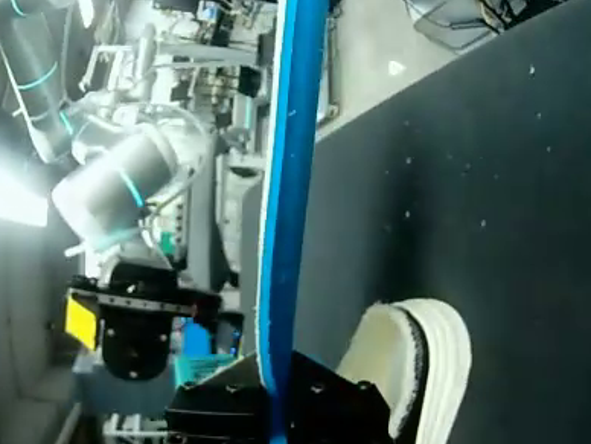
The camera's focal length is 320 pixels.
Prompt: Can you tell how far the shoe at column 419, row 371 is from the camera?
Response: 160 millimetres

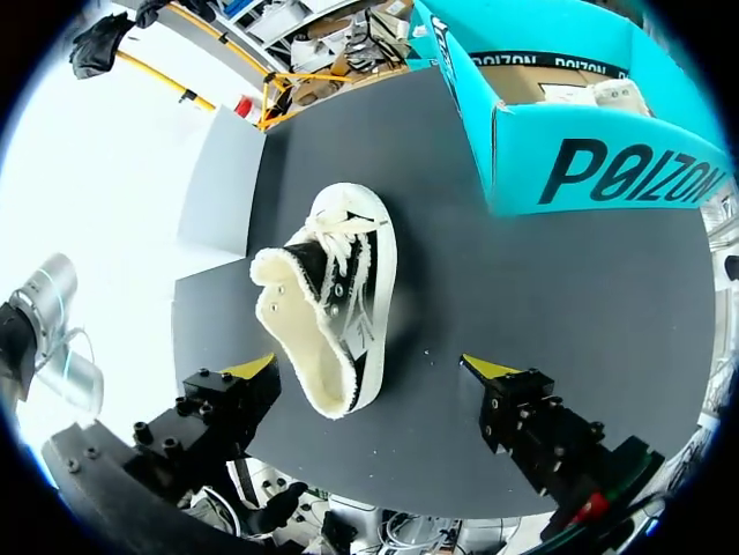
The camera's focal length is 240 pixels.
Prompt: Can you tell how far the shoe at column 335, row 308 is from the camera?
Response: 191 millimetres

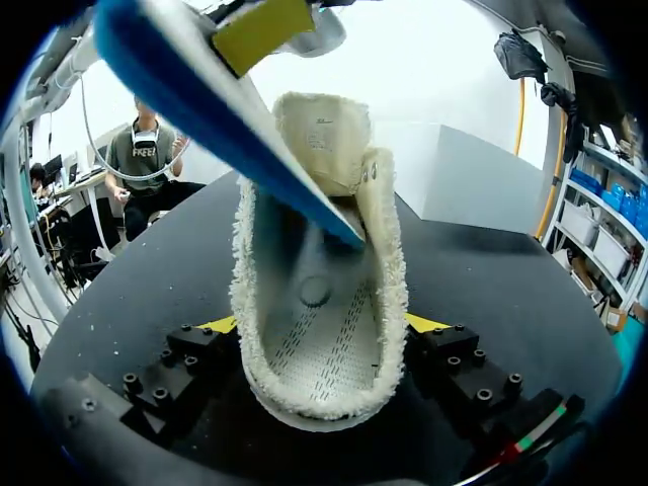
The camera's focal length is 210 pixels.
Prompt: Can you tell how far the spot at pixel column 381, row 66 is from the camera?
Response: 1005 millimetres

